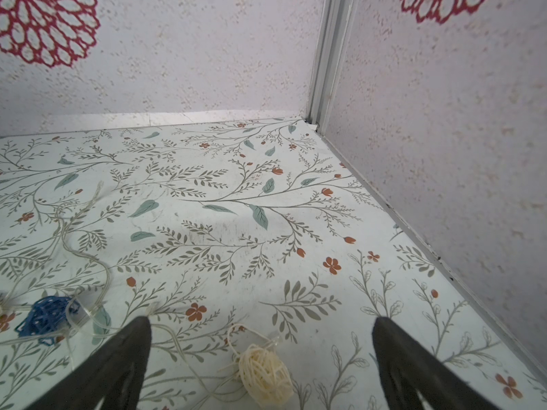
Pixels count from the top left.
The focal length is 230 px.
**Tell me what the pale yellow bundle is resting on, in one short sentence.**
The pale yellow bundle is on a white surface with a leaf and flower pattern.

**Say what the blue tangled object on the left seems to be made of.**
string or cord

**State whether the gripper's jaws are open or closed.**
open

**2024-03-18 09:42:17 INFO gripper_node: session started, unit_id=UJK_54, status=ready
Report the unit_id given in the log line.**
UJK_54

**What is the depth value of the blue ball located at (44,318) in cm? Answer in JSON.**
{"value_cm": 14.8}

